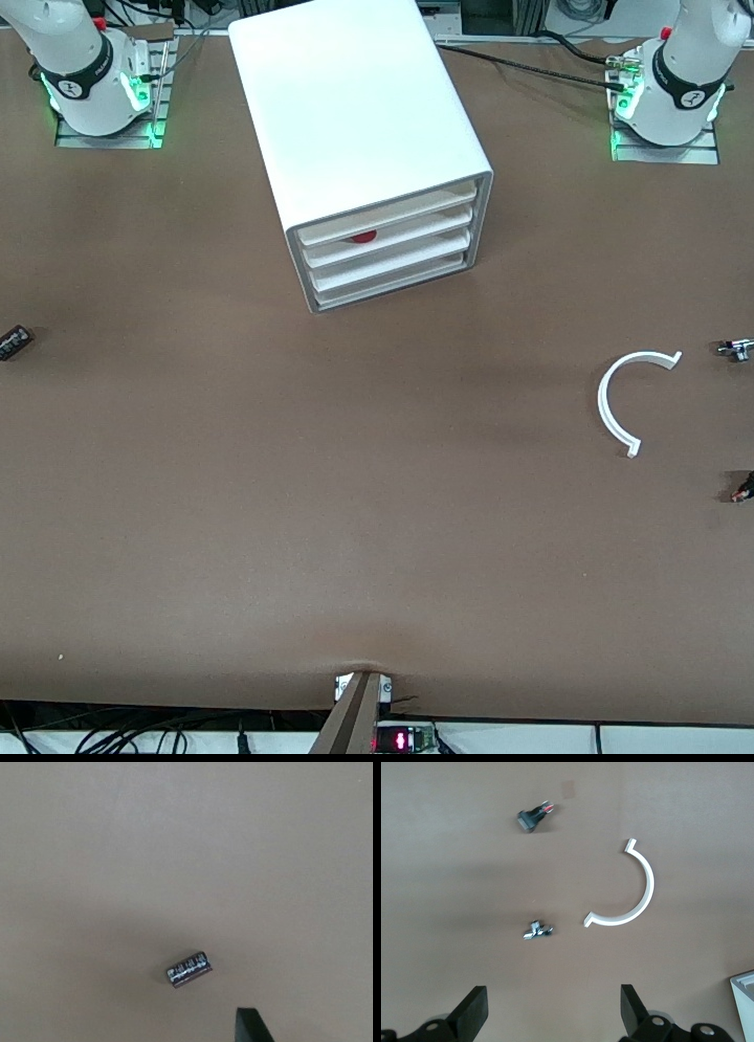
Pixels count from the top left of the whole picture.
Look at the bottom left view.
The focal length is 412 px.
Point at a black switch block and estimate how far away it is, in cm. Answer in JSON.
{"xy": [187, 969], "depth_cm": 58.6}
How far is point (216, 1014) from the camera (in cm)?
61.2
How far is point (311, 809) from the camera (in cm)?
59.4
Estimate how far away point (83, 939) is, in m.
0.61
